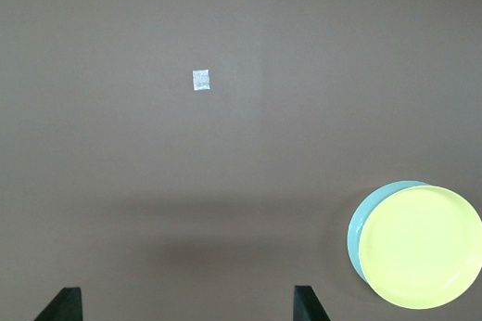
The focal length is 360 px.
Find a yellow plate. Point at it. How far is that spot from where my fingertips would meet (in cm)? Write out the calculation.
Where the fingertips would meet: pixel (187, 294), depth ≈ 16.4 cm
Yellow plate: pixel (423, 238), depth ≈ 53.5 cm
Ahead = object depth − fingertip depth = 53.5 − 16.4 = 37.1 cm
Right of the fingertips ≈ 33.0 cm
Down from the fingertips ≈ 5.8 cm
Distance = √(ahead² + right² + down²) = √(37.1² + 33.0² + 5.8²) = 50.0 cm
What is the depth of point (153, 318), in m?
0.57
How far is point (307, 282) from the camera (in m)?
0.56
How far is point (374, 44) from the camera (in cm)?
53.0
